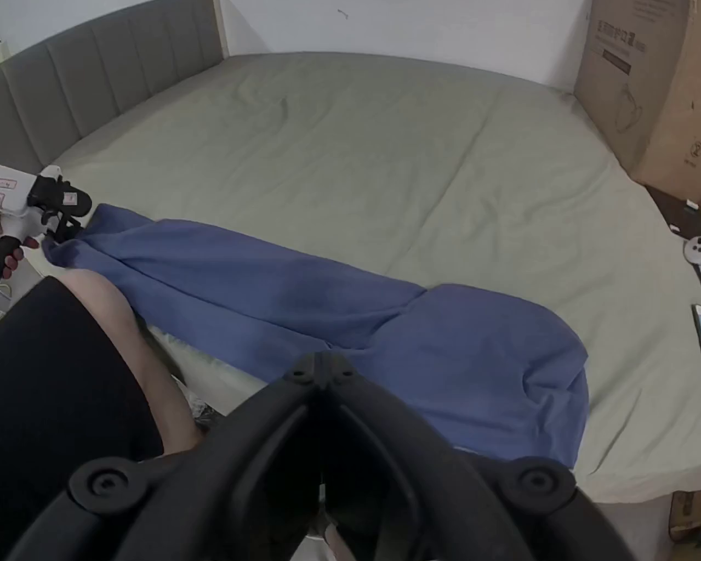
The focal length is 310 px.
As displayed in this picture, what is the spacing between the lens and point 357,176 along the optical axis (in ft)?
1.54

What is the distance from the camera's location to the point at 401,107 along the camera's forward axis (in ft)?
2.08

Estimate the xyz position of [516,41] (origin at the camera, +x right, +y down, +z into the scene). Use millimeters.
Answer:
(626, -807, 787)

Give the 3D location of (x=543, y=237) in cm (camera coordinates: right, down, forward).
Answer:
(27.8, -5.1, 39.3)

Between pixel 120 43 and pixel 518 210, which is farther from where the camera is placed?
pixel 120 43

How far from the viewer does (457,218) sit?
41.2 centimetres

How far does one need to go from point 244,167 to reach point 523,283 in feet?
1.52

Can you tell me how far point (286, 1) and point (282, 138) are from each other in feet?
2.96

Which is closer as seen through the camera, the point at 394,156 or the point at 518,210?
the point at 518,210

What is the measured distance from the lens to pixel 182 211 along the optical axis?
0.42m

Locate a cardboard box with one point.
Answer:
(683,89)

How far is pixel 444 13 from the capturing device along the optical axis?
2.601 ft

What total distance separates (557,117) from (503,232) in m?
0.59

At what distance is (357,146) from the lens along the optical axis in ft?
1.73

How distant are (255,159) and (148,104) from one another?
66.2cm

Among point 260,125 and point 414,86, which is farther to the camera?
point 414,86

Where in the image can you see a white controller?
[700, 256]

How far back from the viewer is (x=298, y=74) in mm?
821

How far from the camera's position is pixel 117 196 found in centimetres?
45.0
